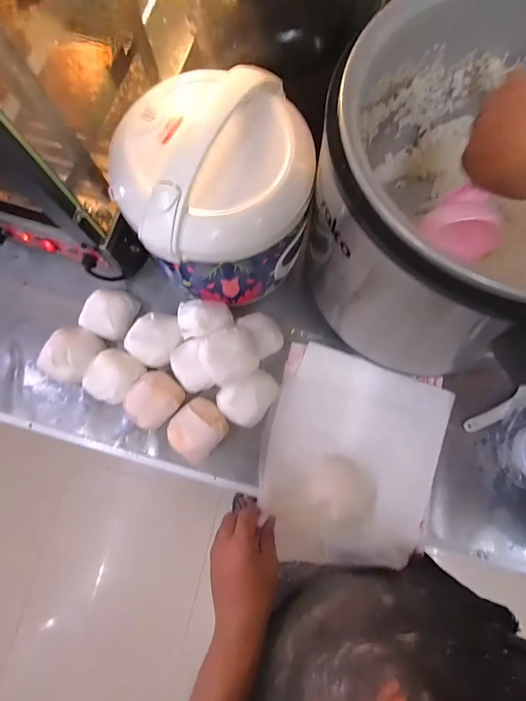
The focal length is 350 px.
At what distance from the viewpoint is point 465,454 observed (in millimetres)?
545

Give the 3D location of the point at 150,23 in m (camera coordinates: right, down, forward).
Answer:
(-0.179, -0.521, 0.551)

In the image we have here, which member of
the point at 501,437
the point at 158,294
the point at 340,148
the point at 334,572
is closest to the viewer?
the point at 340,148

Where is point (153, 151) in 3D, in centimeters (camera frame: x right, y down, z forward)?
(-12.7, -23.0, 40.0)

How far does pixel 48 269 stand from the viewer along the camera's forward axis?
24.63 inches

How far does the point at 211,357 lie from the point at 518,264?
40.2 cm

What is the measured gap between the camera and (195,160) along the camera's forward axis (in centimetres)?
37.3

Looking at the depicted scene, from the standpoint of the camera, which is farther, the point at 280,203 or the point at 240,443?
the point at 240,443

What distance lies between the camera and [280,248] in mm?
448

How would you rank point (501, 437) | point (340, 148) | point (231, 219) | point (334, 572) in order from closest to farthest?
1. point (340, 148)
2. point (231, 219)
3. point (334, 572)
4. point (501, 437)

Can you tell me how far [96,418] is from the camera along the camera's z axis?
0.57m

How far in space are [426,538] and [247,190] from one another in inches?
21.26

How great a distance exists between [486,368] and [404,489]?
225 millimetres

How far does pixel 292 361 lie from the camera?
0.57 metres

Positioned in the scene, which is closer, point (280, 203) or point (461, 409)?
point (280, 203)

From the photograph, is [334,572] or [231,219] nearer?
[231,219]

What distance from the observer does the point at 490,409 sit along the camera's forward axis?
1.765 feet

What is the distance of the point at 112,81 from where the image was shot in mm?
460

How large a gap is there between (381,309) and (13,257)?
2.128 ft

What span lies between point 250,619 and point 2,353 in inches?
21.68

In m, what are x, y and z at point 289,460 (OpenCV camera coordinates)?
(0.041, 0.166, 0.524)

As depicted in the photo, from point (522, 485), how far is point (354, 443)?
9.36 inches

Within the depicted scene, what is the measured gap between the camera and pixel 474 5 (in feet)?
1.15
